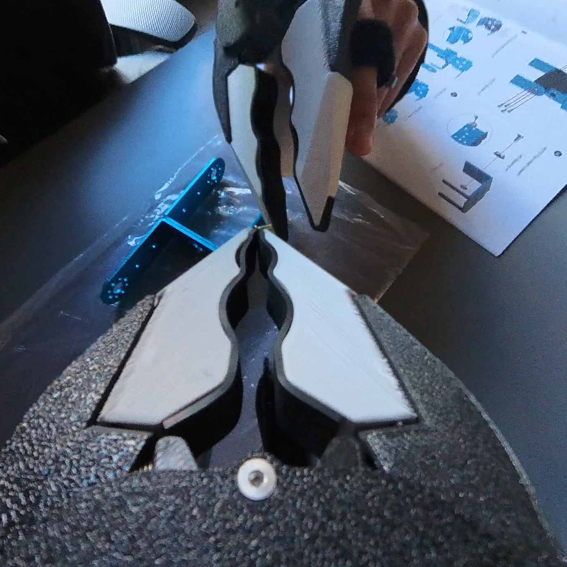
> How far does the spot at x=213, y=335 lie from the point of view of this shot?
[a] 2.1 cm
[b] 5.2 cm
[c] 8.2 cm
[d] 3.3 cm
c
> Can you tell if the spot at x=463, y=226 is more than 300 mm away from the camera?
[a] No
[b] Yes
a
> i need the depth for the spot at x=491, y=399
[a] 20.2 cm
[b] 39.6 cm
a
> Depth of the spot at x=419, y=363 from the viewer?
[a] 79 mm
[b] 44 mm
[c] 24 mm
a
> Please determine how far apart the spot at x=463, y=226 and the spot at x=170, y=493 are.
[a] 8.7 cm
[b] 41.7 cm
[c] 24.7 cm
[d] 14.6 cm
c
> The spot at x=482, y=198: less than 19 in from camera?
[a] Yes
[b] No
a
